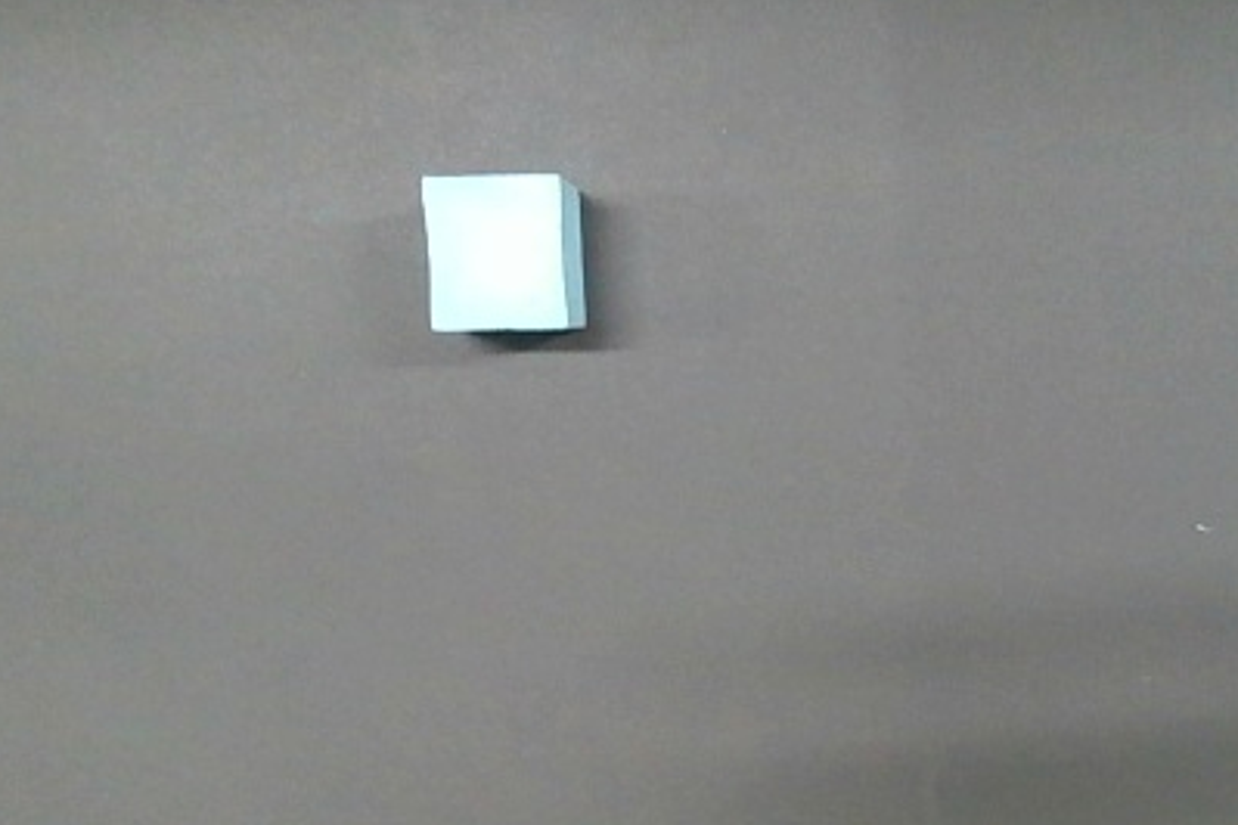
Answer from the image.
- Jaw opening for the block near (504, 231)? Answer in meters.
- 0.063 meters
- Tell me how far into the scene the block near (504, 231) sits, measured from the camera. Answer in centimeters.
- 49.2 centimeters
